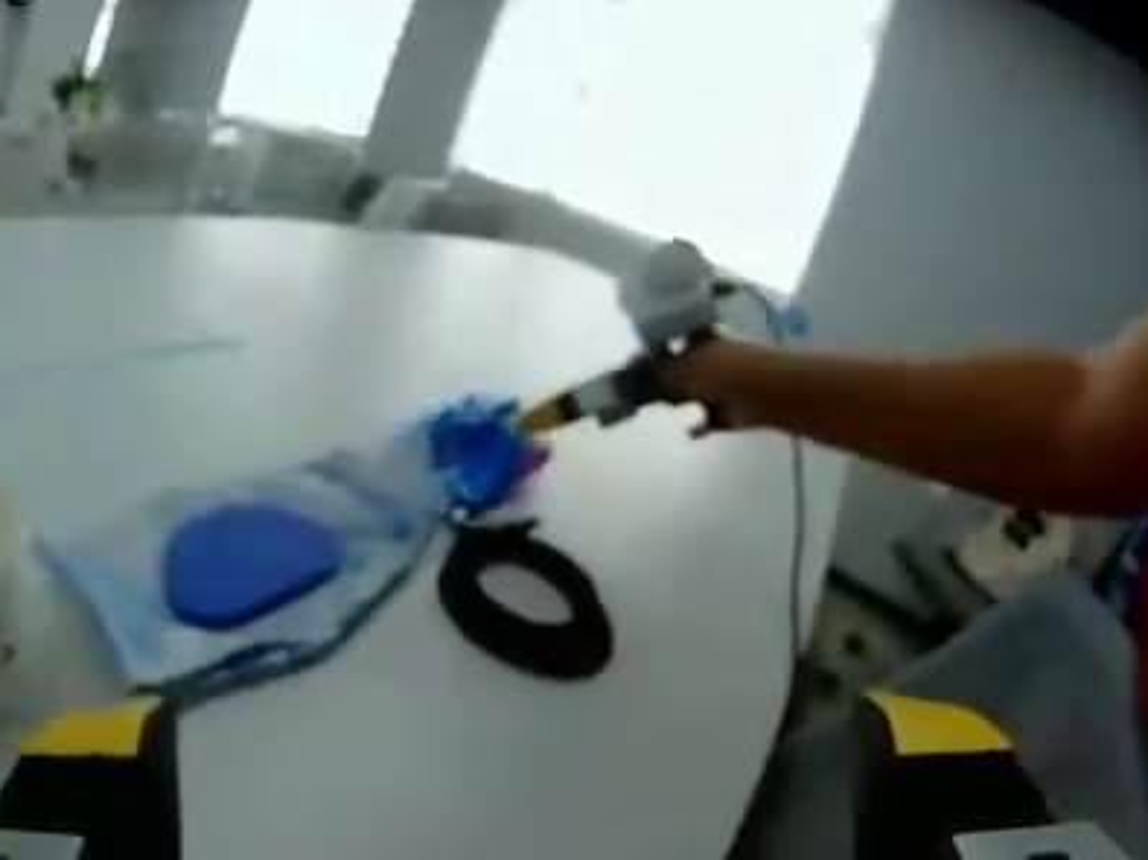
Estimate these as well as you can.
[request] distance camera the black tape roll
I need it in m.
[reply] 0.337
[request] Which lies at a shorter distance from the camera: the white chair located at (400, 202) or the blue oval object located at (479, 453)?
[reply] blue oval object
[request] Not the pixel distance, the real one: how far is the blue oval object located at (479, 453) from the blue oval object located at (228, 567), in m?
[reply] 0.216
